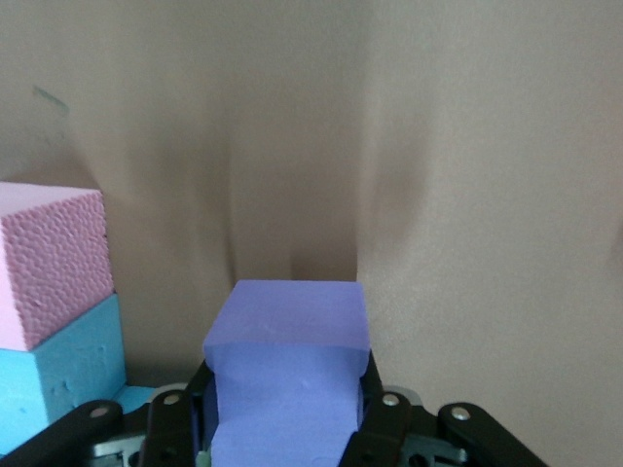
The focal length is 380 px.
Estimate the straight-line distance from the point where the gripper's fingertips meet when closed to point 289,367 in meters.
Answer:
0.04

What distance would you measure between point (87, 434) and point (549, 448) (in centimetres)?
23.4

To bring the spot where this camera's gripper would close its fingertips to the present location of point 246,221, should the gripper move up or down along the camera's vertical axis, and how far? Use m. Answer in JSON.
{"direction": "up", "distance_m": 0.071}

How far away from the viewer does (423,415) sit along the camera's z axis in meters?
0.12

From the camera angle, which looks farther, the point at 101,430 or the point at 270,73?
the point at 270,73

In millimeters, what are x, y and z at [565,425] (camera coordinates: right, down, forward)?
(139, 104, 207)

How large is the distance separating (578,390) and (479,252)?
0.10 meters

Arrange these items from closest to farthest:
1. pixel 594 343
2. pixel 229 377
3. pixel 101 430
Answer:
pixel 101 430, pixel 229 377, pixel 594 343

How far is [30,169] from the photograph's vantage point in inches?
7.85

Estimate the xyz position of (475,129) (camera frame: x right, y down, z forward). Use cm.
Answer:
(7.3, -4.9, 17.0)

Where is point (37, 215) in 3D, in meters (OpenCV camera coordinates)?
(-0.119, -0.009, 0.160)

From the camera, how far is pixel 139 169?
0.19 m

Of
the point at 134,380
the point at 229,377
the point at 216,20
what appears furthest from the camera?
the point at 134,380

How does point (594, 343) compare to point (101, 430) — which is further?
point (594, 343)

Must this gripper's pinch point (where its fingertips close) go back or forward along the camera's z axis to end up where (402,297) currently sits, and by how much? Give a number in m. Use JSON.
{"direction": "forward", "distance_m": 0.032}

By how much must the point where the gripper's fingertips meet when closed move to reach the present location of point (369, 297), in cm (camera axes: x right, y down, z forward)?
(3.9, -3.1, 3.4)

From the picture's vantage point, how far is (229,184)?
0.621ft

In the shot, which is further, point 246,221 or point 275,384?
point 246,221

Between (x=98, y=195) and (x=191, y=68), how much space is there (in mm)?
82

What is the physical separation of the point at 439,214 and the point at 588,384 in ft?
0.41

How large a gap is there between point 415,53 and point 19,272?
0.629ft

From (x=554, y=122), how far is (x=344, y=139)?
0.305 feet

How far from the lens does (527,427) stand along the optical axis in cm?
21.0

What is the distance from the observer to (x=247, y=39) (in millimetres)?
169

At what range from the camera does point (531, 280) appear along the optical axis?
0.610ft

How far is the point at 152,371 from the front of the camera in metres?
0.23

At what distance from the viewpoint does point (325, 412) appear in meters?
0.14
